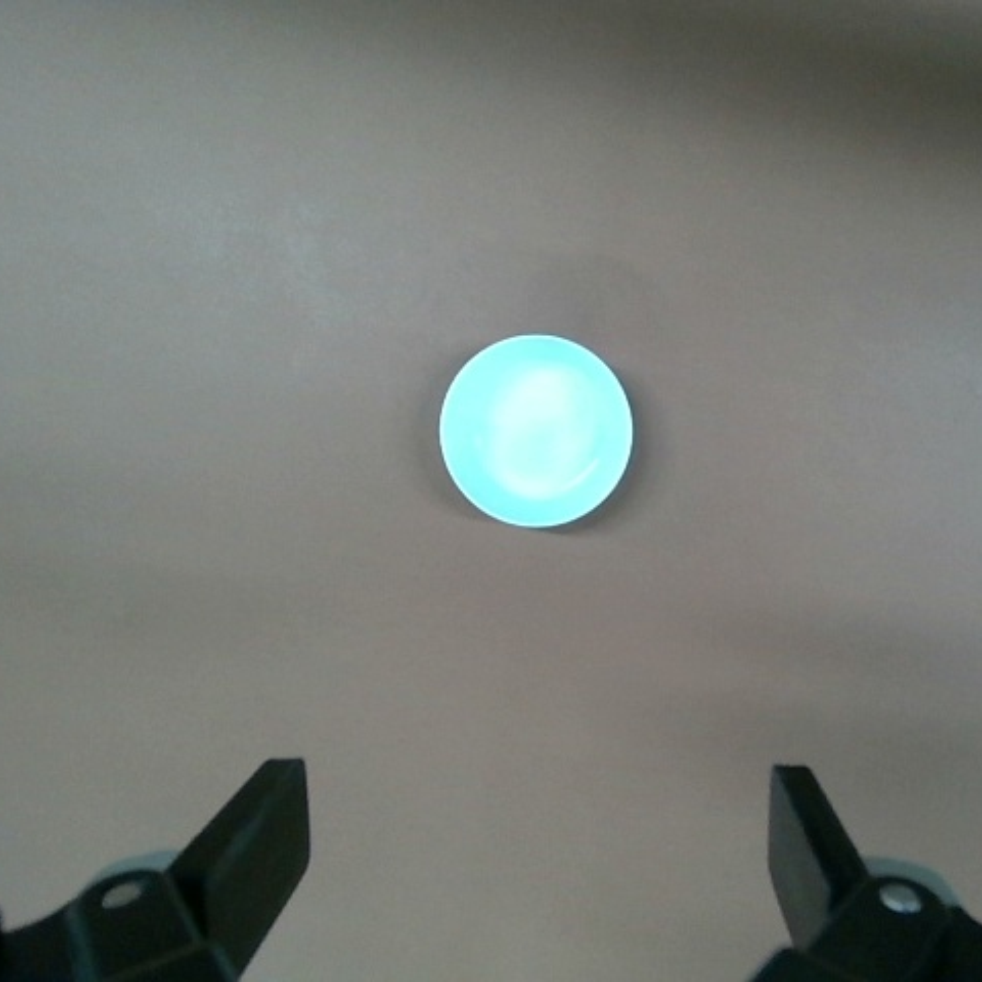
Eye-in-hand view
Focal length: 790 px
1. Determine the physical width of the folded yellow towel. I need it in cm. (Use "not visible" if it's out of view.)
not visible
2. With the gripper opened to 9 cm, will the blue bowl fit between the fingers? Yes or no? (Use "not visible" if it's out of view.)
No
